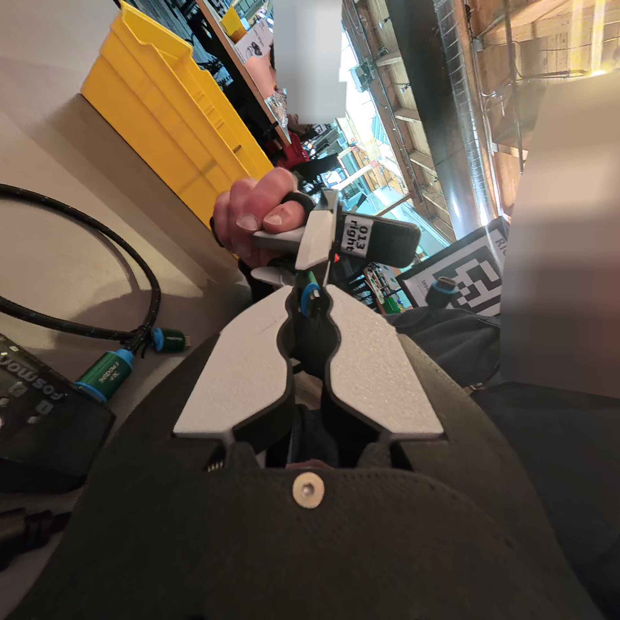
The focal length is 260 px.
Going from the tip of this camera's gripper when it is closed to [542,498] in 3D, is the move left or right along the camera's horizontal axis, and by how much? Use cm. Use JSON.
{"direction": "right", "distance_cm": 21.9}

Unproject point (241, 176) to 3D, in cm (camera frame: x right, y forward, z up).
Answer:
(-9.0, 33.8, 17.4)

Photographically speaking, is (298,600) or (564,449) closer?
(298,600)

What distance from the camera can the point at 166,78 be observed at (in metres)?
0.278

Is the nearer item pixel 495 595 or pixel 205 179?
pixel 495 595

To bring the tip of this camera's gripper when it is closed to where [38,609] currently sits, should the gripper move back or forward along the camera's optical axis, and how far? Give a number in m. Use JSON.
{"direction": "back", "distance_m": 0.103}

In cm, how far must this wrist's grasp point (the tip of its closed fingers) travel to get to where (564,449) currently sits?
32.8

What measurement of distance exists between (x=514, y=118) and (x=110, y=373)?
4.945 metres

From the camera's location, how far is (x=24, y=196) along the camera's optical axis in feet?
0.593

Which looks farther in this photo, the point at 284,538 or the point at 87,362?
the point at 87,362

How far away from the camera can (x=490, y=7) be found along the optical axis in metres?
2.773

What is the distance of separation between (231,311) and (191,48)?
0.426 meters

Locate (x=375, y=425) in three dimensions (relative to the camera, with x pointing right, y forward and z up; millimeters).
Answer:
(16, 64, -28)

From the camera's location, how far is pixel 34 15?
289 millimetres

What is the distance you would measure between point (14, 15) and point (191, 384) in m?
0.452

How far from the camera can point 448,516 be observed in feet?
0.149

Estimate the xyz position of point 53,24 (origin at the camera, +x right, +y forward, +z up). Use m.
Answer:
(-0.305, 0.310, 0.340)

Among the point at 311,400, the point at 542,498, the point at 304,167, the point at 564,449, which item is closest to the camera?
the point at 542,498

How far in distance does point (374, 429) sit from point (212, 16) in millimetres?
1870

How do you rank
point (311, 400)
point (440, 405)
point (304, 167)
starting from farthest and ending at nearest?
point (304, 167)
point (311, 400)
point (440, 405)

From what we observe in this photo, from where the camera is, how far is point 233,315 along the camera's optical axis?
0.335m

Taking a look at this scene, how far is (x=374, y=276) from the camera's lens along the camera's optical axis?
10.908 ft

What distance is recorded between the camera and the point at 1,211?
170 millimetres

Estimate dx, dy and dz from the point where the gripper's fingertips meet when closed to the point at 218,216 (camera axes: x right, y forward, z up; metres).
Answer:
(-0.081, 0.086, 0.071)

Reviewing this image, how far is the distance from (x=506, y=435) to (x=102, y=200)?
1.596ft

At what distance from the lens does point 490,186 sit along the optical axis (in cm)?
396.7

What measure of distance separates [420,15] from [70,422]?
4.645m
